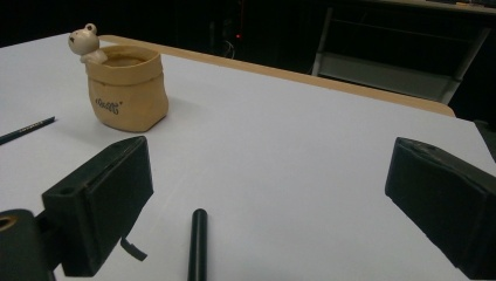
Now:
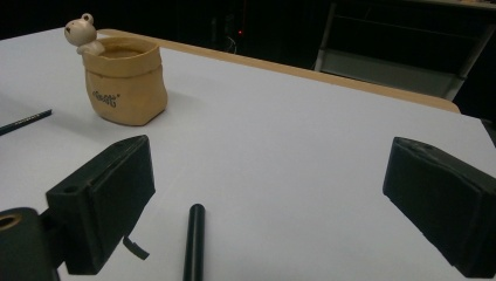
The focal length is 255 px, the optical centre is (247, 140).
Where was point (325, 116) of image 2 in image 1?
[323, 121]
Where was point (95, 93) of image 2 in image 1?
[98, 100]
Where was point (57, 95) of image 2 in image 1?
[60, 102]
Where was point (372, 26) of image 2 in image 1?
[369, 30]
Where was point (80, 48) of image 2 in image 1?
[83, 57]
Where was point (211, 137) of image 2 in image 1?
[211, 143]
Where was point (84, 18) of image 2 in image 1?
[88, 28]
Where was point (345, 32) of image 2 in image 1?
[342, 36]
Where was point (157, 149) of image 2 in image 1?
[159, 155]
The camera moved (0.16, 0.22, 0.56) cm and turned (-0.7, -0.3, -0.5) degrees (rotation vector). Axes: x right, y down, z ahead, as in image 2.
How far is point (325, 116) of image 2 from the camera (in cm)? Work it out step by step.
Same point in image 1: (323, 121)
Lens distortion: small
Corrected for the turn = (323, 121) rotated by (0.7, 0.3, 0.5) degrees = (325, 119)
Shift in y = 119 - 116 = 3 px, too small to triangulate
Depth by eye: about 31.8 cm
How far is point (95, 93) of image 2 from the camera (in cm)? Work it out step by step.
Same point in image 1: (98, 100)
Lens distortion: small
Corrected for the turn = (98, 100) rotated by (0.7, 0.3, 0.5) degrees = (100, 96)
Shift in x = 100 - 95 = 5 px, too small to triangulate
Depth by eye: about 26.4 cm
